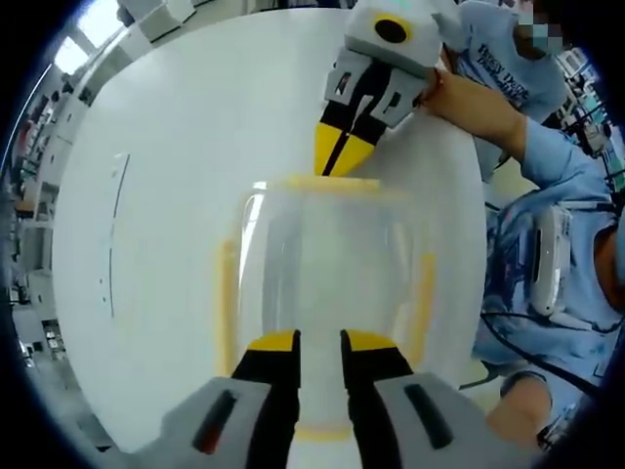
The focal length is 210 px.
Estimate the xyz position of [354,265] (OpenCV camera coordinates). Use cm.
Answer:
(3.7, 3.1, 20.4)

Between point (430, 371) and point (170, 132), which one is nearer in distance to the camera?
point (430, 371)

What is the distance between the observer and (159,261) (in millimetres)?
209

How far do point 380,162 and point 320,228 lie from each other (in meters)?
0.10

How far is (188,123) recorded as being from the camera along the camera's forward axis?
231 millimetres

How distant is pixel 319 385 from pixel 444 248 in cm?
21.2

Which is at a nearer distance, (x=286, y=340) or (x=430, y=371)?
(x=286, y=340)

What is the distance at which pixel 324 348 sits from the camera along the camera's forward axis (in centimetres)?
19.5

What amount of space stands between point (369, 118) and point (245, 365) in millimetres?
174

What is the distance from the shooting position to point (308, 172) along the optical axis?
0.22 metres

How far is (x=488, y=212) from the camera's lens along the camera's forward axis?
375 millimetres

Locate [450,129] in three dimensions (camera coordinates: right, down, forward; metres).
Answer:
(0.190, -0.150, 0.222)

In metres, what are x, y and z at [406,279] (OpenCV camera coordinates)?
(0.095, 0.049, 0.201)

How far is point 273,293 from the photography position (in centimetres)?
20.3

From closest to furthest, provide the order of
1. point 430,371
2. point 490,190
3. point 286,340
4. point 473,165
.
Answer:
point 286,340
point 430,371
point 473,165
point 490,190

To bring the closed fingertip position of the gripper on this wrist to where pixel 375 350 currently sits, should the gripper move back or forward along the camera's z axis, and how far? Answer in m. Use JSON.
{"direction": "back", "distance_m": 0.044}

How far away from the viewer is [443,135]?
0.723ft

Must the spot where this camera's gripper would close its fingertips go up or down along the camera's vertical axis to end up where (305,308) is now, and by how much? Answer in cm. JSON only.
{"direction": "down", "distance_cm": 2.5}

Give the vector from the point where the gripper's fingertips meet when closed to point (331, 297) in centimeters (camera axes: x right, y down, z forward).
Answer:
(1.6, 1.3, 7.7)

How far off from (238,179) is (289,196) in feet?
0.21

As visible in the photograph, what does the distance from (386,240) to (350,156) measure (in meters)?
0.10

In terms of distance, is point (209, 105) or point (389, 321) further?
point (209, 105)

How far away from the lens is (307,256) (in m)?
0.21

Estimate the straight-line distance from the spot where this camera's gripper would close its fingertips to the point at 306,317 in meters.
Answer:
0.08

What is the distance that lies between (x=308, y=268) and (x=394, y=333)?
0.12 metres

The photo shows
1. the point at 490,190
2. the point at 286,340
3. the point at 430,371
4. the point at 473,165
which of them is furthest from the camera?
the point at 490,190

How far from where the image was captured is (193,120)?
232mm
